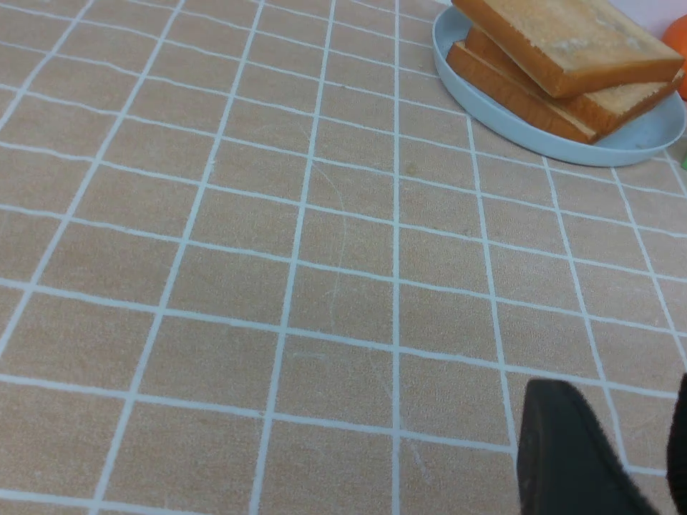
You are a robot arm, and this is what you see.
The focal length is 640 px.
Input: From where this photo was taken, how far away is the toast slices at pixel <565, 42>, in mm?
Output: 392 mm
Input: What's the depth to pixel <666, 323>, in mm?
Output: 336 mm
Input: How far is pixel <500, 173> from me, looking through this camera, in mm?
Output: 403 mm
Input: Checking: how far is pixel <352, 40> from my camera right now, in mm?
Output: 489 mm
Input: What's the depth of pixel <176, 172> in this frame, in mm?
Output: 328 mm
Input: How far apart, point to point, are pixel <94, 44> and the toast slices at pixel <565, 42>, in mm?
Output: 283 mm
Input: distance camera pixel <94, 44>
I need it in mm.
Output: 395 mm
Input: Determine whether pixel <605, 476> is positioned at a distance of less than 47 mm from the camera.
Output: No
